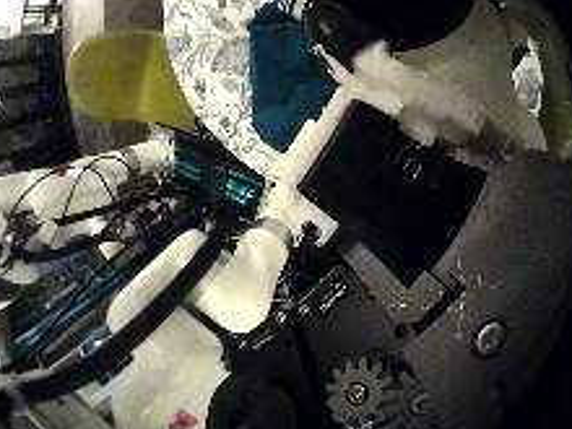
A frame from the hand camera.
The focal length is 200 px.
Please tell me the depth of the spot at <126, 11> as seen from the camera. Use cm. Just the number.
Answer: 81.4
Which one is more distant from the lens: the spot at <113, 180> or the spot at <92, 22>?
Answer: spot at <92, 22>
What's the distance to the spot at <81, 63> from the camera position? Use cm. Just the number.
Answer: 38.0
How far is the spot at <191, 149> from where the picture was taken? Use cm. Just the number.
Answer: 52.5
Which of the spot at <214, 118> and the spot at <253, 29> is at the greater distance from the camera?
Answer: spot at <214, 118>
Any idea how far the spot at <113, 180> is from the spot at <126, 11>? Use cm. Just the number.
Answer: 212.8
distance from the spot at <81, 63> to the spot at <214, 118>? Use cm. Just the number.
Answer: 79.0
